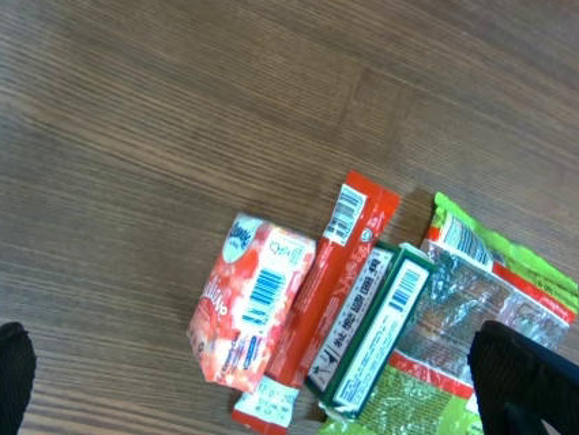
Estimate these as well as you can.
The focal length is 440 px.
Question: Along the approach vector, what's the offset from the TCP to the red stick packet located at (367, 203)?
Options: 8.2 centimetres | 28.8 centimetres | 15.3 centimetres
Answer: 15.3 centimetres

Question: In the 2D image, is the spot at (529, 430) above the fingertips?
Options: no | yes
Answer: no

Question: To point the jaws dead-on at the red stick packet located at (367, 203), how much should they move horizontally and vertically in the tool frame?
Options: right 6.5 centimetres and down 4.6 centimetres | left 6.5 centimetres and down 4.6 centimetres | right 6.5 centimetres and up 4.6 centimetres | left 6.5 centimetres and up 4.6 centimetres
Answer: right 6.5 centimetres and down 4.6 centimetres

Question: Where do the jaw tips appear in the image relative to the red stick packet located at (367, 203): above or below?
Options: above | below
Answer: below

